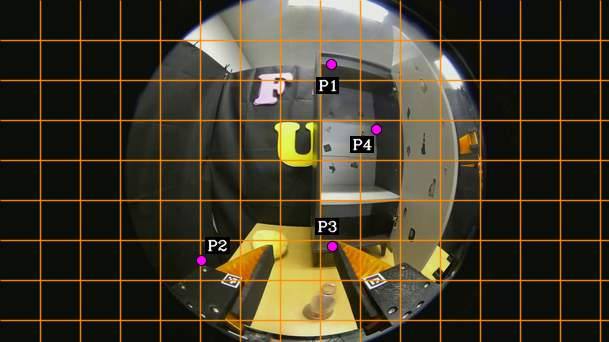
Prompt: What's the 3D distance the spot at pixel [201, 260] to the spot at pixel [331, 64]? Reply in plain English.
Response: Going straight from the spot at pixel [201, 260] to the spot at pixel [331, 64] covers 162.1 centimetres.

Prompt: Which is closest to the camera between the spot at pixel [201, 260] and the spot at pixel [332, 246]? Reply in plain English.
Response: The spot at pixel [201, 260] and the spot at pixel [332, 246] differ in depth, and the closer of them is the spot at pixel [332, 246].

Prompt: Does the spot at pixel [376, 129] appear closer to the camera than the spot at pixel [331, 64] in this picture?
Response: no

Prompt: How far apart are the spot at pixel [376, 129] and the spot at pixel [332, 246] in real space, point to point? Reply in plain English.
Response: Taking depth into account, the spot at pixel [376, 129] and the spot at pixel [332, 246] are 72.1 centimetres apart.

